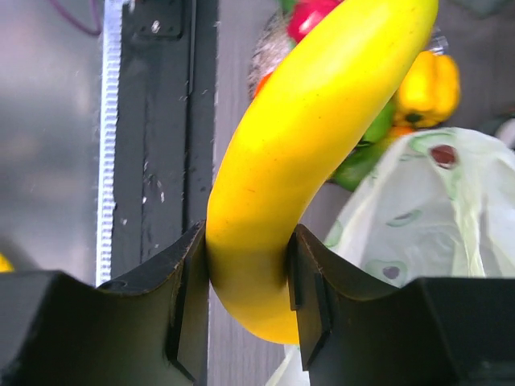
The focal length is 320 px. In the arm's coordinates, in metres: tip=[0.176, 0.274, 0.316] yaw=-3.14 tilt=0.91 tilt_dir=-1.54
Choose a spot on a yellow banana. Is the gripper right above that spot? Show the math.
Yellow banana: pixel (310, 153)
Spot straight below the gripper: (252, 230)
Error right in the image ≈ 0.019 m
Error up in the image ≈ 0.028 m
Image right, in the arm's axes = (cos(yaw), sin(yaw)) = (cos(-3.14), sin(-3.14)) = (-1.000, -0.002)
Image up, in the arm's axes = (-sin(yaw), cos(yaw)) = (0.002, -1.000)
Move = error right × image right + error up × image up = 0.019 × (-1.000, -0.002) + 0.028 × (0.002, -1.000) = (-0.019, -0.028) m
Goal = tip + move = (0.176, 0.274) + (-0.019, -0.028) = (0.157, 0.246) m
Distance to move = √((-0.019)² + (-0.028)²) = 0.034 m
Lined up (within 0.02 m)? 0.034 ≥ 0.02, so no
